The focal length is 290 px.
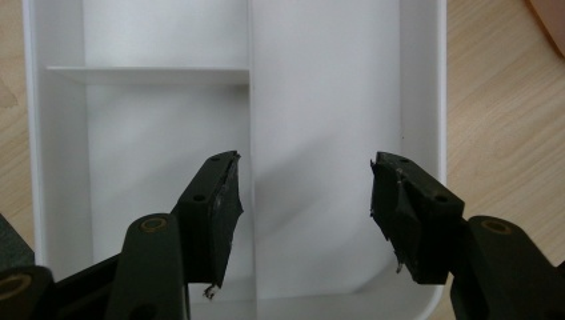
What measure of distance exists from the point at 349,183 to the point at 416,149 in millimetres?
35

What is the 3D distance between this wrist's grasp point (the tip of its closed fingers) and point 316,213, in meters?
0.038

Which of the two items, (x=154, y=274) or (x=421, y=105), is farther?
(x=421, y=105)

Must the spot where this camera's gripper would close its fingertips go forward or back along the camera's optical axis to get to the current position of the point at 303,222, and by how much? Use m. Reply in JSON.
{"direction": "forward", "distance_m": 0.032}

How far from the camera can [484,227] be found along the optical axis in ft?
0.221

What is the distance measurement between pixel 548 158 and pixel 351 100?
116mm

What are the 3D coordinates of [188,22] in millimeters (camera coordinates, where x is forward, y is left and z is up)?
(136, 44, 65)

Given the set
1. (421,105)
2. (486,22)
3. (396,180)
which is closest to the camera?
(396,180)

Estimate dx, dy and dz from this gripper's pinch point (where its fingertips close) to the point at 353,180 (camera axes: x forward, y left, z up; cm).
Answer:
(3.3, -2.7, -0.3)

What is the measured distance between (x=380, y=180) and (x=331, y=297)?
0.082 metres

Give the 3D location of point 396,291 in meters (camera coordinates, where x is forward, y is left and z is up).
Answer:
(0.141, -0.056, -0.064)

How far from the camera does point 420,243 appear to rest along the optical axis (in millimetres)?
73

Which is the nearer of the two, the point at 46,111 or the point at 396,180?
the point at 396,180

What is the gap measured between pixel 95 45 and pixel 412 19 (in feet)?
0.491

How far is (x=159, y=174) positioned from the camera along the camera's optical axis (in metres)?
0.137

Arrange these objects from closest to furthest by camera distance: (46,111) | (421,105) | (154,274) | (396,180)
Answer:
(154,274)
(396,180)
(46,111)
(421,105)

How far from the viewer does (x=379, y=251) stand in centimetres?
15.0

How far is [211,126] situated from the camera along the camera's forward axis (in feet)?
0.455

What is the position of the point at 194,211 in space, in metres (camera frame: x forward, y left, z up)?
(0.072, 0.022, -0.013)

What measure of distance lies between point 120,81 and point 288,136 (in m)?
0.079

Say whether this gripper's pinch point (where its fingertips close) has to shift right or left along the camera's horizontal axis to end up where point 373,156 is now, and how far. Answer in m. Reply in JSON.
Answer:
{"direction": "right", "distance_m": 0.037}

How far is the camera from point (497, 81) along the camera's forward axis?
15.3 cm

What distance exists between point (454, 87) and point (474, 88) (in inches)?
0.45

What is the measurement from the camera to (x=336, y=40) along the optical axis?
143 millimetres

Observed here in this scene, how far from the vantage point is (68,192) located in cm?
11.9

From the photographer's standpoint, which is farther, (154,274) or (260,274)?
(260,274)

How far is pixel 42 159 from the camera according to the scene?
0.104 m
